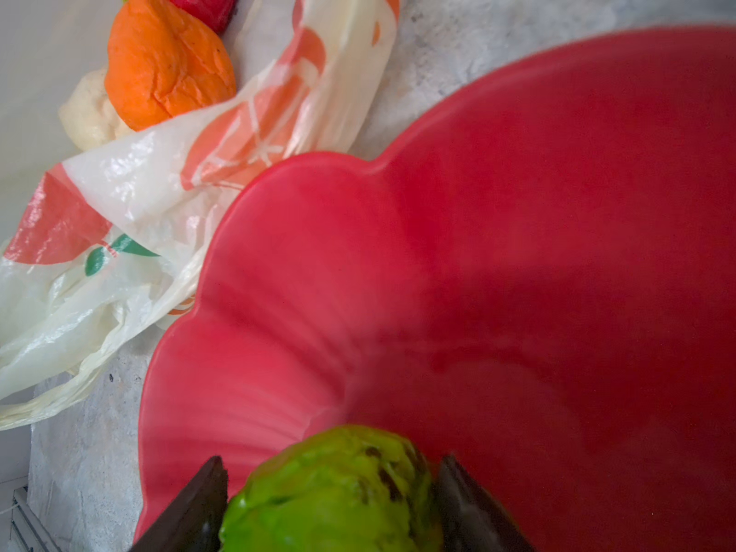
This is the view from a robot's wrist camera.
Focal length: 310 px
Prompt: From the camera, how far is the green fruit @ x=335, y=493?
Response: 6.6 cm

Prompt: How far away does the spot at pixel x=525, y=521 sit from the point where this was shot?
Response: 9.8 cm

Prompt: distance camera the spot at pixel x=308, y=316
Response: 12.2 cm

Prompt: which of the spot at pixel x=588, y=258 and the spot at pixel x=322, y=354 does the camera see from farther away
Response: the spot at pixel x=322, y=354

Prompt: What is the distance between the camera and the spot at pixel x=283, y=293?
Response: 11.8 cm

